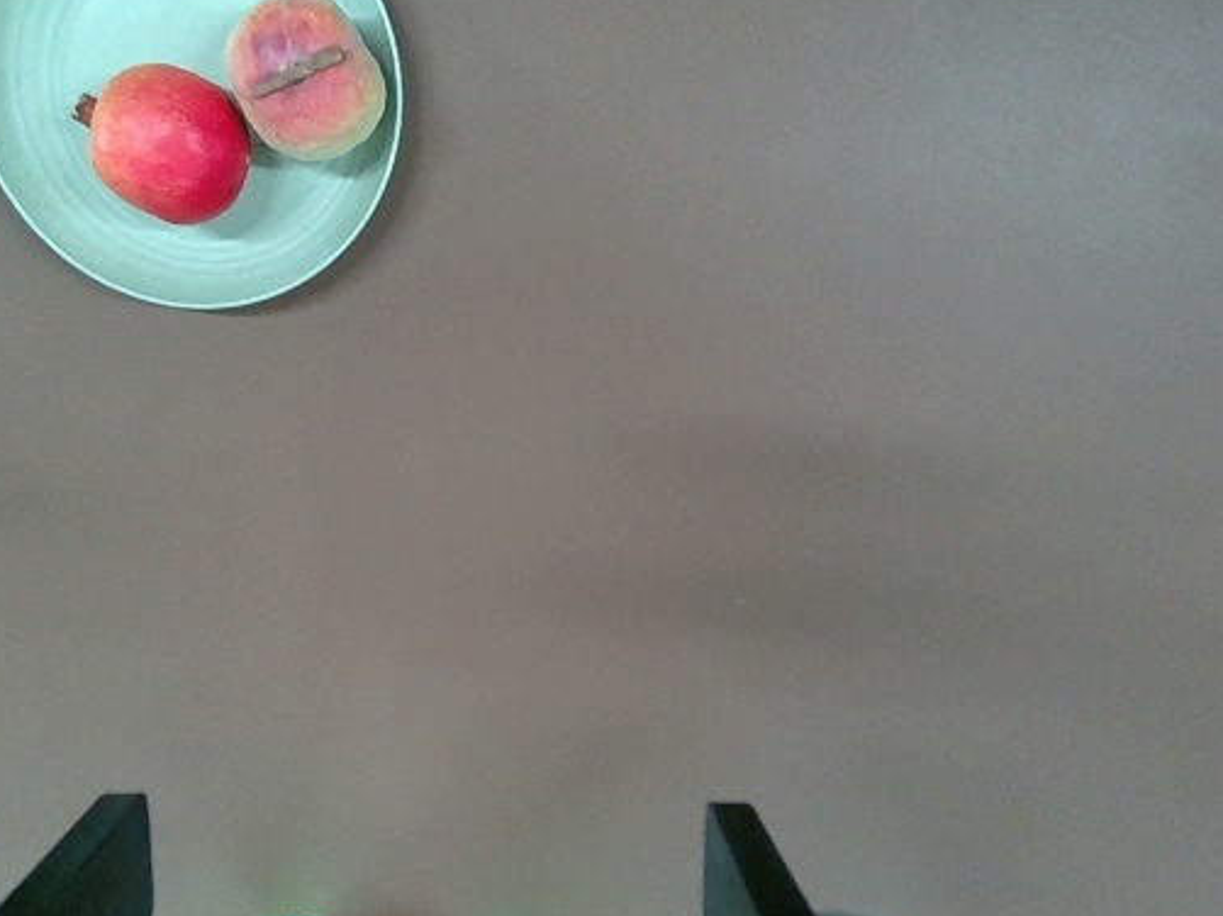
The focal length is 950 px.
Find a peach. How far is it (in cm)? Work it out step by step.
Location: (305, 71)
Edges: (244, 115), (361, 40)
Apparent size = sqrt((361 - 244)^2 + (115 - 40)^2) = 139 px
Actual size ≈ 6.8 cm
Depth = focal length * actual size / apparent size = 950 * 6.8 / 139 = 46.5 cm
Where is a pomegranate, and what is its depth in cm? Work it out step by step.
Location: (169, 132)
Edges: (103, 177), (238, 109)
Apparent size = sqrt((238 - 103)^2 + (177 - 109)^2) = 151 px
Actual size ≈ 7.4 cm
Depth = focal length * actual size / apparent size = 950 * 7.4 / 151 = 46.6 cm
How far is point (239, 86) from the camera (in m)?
0.459
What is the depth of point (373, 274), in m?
0.542
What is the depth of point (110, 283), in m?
0.523
